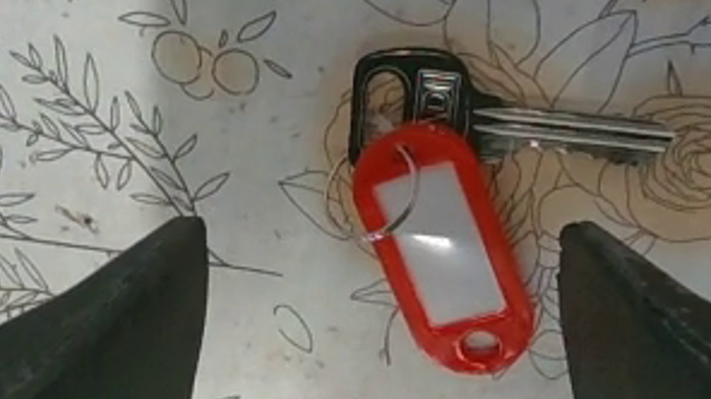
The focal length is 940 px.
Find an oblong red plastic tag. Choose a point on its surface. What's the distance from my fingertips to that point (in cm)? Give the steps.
Where the fingertips would meet: at (381, 244), depth ≈ 14.9 cm
Oblong red plastic tag: at (443, 248), depth ≈ 16.0 cm
Ahead = object depth - fingertip depth = 16.0 - 14.9 = 1.1 cm
Right of the fingertips ≈ 1.0 cm
Down from the fingertips ≈ 0.2 cm
Straight-line distance = sqrt(ahead^2 + right^2 + down^2) = sqrt(1.1^2 + 1.0^2 + 0.2^2) = 1.5 cm
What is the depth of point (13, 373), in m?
0.084
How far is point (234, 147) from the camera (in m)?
0.165
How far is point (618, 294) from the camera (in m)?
0.114
